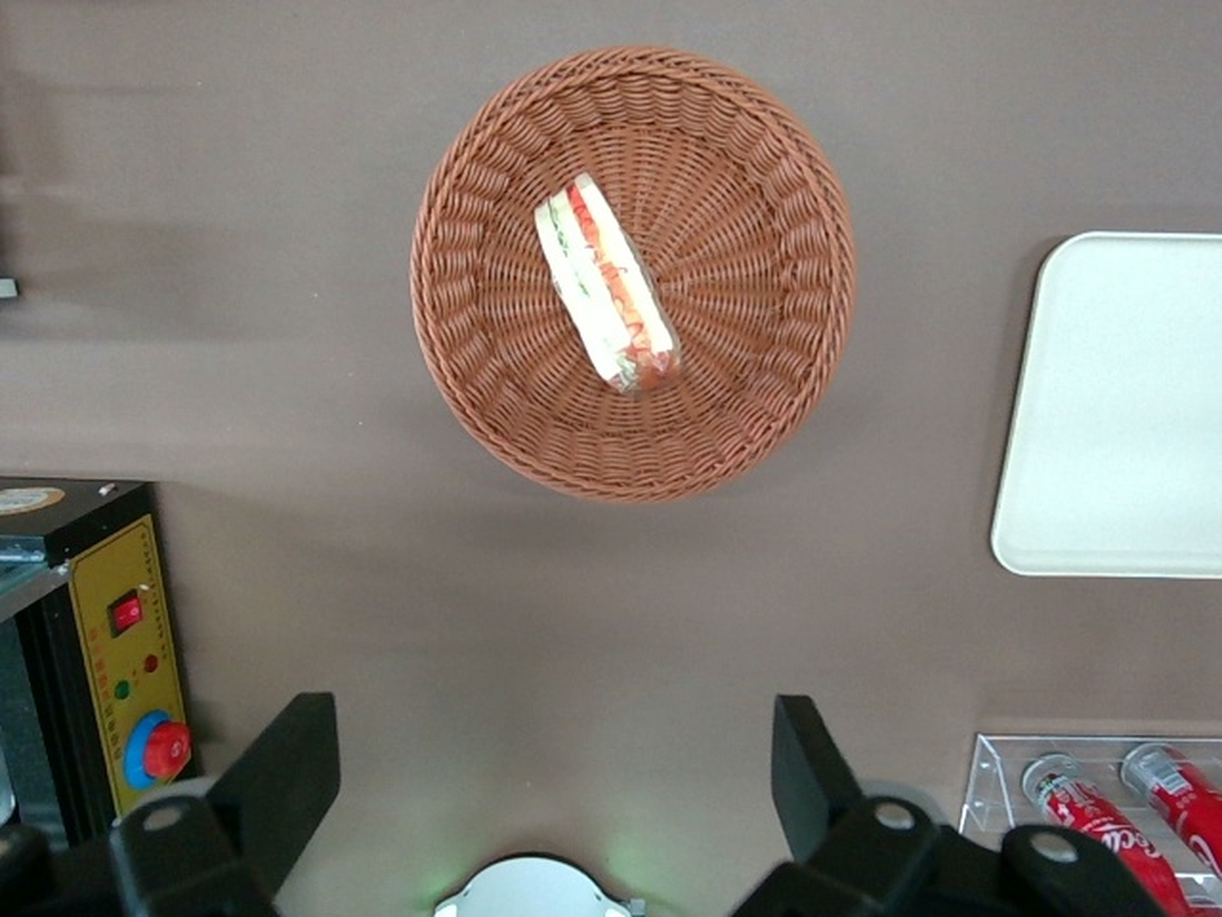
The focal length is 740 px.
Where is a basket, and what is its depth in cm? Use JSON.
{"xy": [495, 381], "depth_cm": 53.9}
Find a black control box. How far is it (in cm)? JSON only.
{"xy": [117, 650], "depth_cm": 54.3}
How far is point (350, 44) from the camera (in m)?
0.496
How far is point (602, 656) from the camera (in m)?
0.635
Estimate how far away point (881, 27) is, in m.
0.491
